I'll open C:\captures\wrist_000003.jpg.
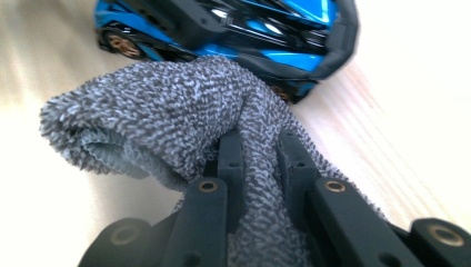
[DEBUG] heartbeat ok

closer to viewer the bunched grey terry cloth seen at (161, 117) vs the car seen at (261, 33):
the bunched grey terry cloth
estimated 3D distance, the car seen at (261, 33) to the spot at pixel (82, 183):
11.8 cm
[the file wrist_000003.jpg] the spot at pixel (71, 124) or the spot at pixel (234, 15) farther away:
the spot at pixel (234, 15)
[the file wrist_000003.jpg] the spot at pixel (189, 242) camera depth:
4.8 cm
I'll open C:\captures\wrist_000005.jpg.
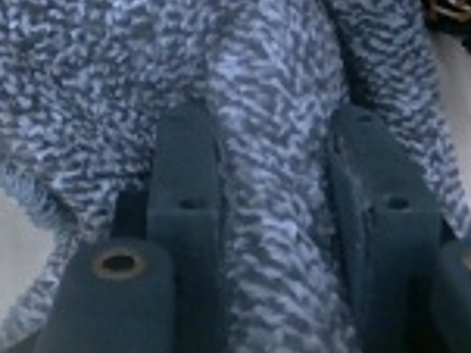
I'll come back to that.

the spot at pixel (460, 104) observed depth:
13.5 cm
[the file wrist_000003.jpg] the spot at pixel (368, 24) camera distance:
16.1 cm
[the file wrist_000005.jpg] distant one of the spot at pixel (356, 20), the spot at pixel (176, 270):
the spot at pixel (356, 20)
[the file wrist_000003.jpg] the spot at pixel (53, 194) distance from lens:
12.0 cm
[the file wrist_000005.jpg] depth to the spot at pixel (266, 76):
9.3 cm
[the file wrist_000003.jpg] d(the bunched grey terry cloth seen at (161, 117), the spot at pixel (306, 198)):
4.7 cm
